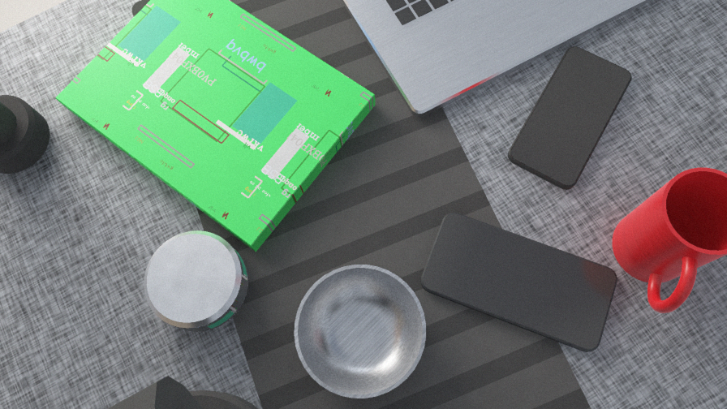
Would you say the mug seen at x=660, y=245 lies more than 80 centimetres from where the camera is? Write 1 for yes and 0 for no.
0
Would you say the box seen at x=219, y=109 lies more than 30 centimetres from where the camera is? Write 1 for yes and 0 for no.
1
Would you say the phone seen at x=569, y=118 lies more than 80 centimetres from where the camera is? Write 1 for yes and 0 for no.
0
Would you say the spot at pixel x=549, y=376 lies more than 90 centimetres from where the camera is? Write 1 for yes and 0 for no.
0
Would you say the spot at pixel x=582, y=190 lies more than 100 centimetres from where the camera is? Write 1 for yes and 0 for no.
0
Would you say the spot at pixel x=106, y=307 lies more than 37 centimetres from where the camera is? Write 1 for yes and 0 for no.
1
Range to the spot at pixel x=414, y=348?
51.6 centimetres
